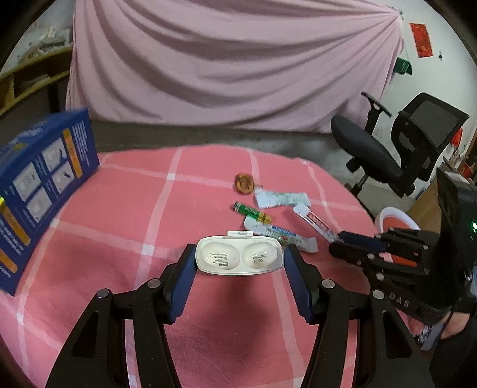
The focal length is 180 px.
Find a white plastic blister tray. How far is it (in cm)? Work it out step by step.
Pixel: (237, 253)
Edges: (238, 231), (240, 275)
Apparent span = √((240 − 238)² + (275 − 231)²) = 44 px
Real span ≈ 2.9 cm
Distance from the camera = focal length × real span ÷ apparent span = 180 × 2.9 ÷ 44 = 11.9 cm
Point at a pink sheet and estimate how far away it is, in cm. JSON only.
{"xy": [285, 65], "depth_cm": 69.7}
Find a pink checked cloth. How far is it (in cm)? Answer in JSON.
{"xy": [241, 332], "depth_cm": 10.4}
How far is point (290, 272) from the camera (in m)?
0.097
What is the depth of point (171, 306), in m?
0.066
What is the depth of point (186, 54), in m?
0.605
